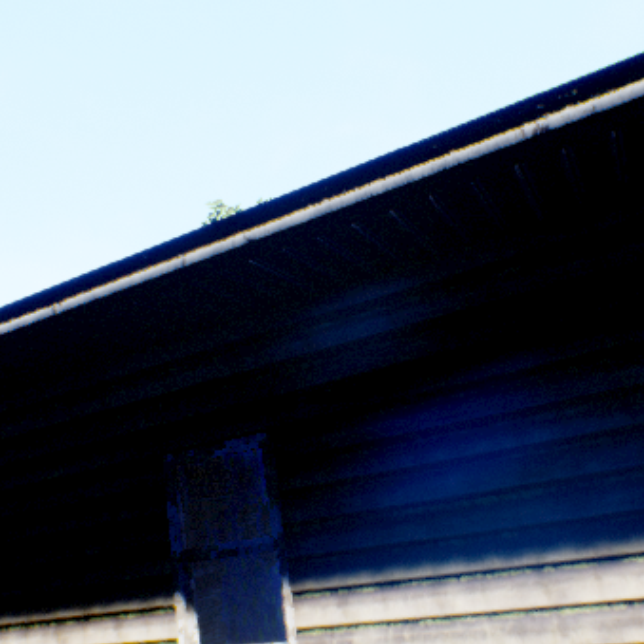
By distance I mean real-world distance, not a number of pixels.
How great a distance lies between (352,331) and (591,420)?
5.69 feet

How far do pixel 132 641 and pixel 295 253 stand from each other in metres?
3.34

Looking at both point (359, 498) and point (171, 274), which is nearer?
point (171, 274)

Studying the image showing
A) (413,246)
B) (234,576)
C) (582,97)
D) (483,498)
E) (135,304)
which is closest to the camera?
(582,97)

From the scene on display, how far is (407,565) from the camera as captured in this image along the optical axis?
377 cm

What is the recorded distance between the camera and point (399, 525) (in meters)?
3.85

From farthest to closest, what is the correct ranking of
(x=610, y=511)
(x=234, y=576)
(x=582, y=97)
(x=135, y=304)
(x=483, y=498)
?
(x=234, y=576) → (x=135, y=304) → (x=483, y=498) → (x=610, y=511) → (x=582, y=97)

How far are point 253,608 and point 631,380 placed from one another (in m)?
6.56

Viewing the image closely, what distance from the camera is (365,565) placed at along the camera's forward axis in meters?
3.92

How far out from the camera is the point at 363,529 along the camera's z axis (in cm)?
398

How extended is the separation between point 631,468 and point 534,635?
114cm

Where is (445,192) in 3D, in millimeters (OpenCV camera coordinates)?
(685, -694, 3323)

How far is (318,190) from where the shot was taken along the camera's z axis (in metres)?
3.10

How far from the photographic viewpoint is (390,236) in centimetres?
377

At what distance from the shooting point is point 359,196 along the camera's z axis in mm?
3045

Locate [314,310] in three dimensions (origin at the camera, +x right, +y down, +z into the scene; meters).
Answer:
(-0.03, -0.07, 4.52)

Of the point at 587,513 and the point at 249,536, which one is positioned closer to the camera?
the point at 587,513

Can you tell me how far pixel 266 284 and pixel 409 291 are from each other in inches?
38.4

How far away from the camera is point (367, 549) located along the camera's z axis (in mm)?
3934

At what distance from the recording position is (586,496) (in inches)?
130

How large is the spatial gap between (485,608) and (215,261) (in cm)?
260

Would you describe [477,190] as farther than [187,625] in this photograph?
No

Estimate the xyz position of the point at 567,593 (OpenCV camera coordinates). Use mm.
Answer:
(1424, 1577, 3251)
